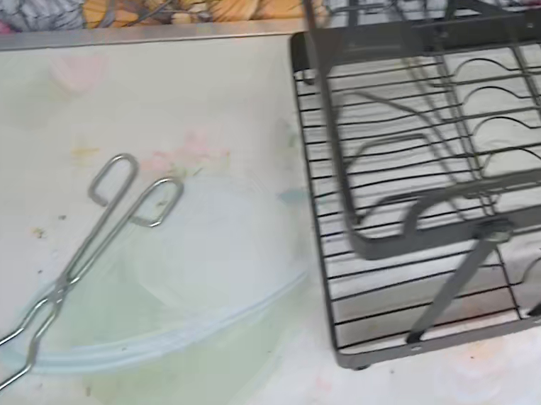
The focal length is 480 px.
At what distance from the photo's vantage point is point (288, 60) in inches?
20.66

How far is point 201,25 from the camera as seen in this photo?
57.7 cm

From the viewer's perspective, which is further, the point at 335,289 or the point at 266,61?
the point at 266,61

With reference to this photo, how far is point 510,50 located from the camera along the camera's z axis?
1.529ft

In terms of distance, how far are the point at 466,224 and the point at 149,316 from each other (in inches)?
12.43

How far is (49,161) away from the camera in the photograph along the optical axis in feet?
1.657

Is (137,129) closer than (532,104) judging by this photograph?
No

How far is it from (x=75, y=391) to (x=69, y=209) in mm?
146

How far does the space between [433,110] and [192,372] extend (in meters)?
0.305

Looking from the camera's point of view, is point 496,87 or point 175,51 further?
point 175,51

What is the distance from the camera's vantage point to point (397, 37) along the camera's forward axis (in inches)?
18.05

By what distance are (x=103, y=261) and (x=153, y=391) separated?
4.43 inches

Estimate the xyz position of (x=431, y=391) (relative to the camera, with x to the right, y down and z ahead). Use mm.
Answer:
(128, 141, 369)

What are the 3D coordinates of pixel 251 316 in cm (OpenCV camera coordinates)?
(-1.1, 8.6, 41.7)

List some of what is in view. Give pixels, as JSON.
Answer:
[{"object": "clear lid", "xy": [172, 306]}]

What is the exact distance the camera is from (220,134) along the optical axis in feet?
1.626

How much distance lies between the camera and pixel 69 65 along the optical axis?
552 millimetres

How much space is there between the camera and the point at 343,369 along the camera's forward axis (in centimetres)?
38.8
